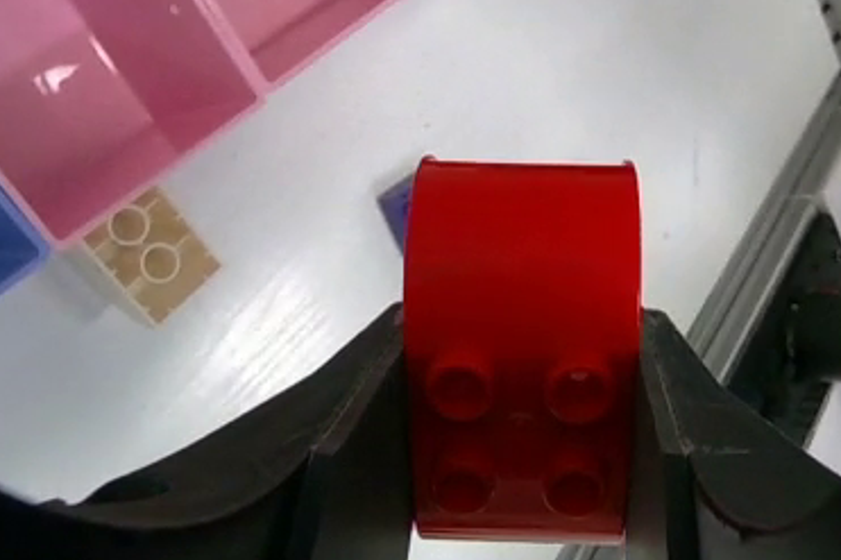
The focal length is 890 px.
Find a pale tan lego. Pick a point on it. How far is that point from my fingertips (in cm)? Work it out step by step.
Where the fingertips would meet: pixel (512, 330), depth ≈ 14.9 cm
Pale tan lego: pixel (148, 250), depth ≈ 28.9 cm
Forward = object depth − fingertip depth = 28.9 − 14.9 = 14.0 cm
Right of the fingertips ≈ -12.4 cm
Down from the fingertips ≈ -1.0 cm
Total distance = √(forward² + right² + down²) = √(14.0² + (-12.4)² + (-1.0)²) = 18.7 cm
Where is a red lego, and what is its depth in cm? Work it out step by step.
Location: (520, 291)
Edges: (517, 537), (525, 166)
Apparent size = √((525 − 517)² + (537 − 166)²) = 371 px
True size ≈ 5.4 cm
Depth = focal length × true size ÷ apparent size = 890 × 5.4 ÷ 371 = 13.0 cm
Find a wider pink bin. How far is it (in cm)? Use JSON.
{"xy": [91, 7], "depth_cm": 28.3}
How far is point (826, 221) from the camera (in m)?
0.677
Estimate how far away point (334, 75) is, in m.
0.367
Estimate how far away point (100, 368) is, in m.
0.295
